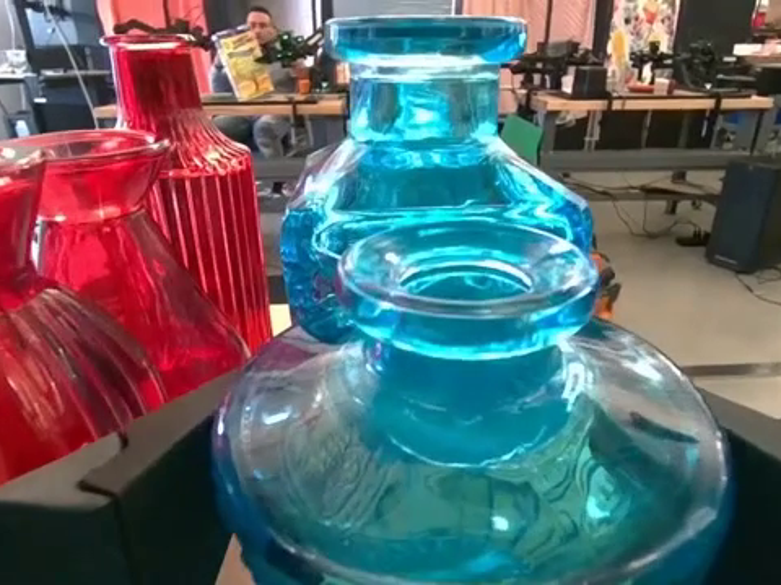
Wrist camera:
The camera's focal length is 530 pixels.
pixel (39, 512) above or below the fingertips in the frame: below
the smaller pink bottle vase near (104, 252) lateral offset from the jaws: left: 3.2 inches
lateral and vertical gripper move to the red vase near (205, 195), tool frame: left: 2.9 inches; up: 0.9 inches
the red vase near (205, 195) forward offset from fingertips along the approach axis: 3.4 inches
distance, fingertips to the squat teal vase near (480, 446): 1.8 inches
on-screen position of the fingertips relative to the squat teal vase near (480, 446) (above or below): above
